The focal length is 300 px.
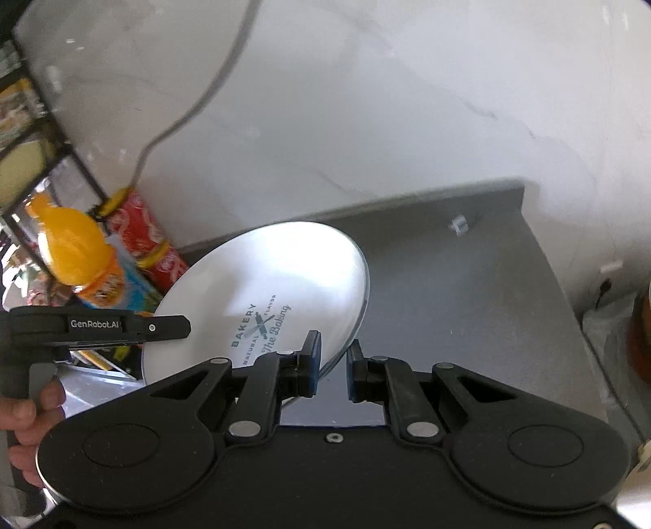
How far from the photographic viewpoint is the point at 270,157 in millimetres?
358

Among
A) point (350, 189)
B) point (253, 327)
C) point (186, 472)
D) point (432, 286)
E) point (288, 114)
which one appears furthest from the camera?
point (350, 189)

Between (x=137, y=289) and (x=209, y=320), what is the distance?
19.8 cm

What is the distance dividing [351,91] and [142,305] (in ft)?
1.205

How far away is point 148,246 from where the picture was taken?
0.389m

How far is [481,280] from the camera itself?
33.1cm

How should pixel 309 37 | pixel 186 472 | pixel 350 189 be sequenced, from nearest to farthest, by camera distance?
pixel 186 472
pixel 309 37
pixel 350 189

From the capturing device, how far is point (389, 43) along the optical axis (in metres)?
0.248

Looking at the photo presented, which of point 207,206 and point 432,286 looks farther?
point 207,206

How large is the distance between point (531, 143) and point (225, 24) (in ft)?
1.312

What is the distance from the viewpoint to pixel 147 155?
0.344m

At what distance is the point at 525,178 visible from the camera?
35.5 centimetres

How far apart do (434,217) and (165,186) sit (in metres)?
0.391

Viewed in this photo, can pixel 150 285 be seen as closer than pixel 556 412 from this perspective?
No

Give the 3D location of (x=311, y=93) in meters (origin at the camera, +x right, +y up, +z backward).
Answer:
(-0.026, 0.194, -0.296)

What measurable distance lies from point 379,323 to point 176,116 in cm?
35.7

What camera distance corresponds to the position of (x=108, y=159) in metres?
0.338

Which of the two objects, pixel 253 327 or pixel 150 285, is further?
pixel 150 285

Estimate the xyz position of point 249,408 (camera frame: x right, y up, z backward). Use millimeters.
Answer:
(-19, -32, -62)

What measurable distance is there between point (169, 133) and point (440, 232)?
15.39 inches

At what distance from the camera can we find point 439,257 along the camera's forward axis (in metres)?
0.372

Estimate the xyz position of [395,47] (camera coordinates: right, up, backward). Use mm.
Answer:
(65, 232, -251)

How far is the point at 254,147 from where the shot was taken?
0.347 metres
